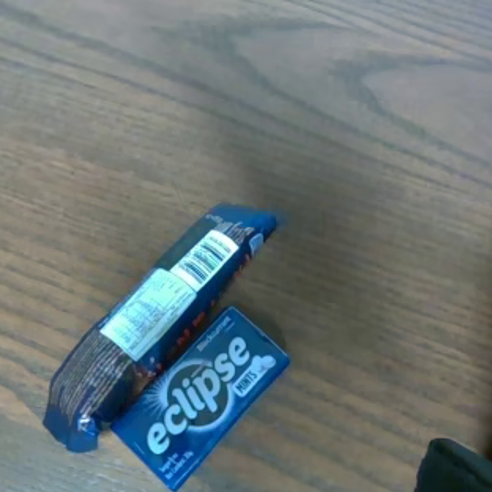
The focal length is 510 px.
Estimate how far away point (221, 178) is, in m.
0.282
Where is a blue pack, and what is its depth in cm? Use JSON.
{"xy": [194, 402], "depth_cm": 21.8}
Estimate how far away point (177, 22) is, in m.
0.320
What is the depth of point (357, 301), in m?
0.260
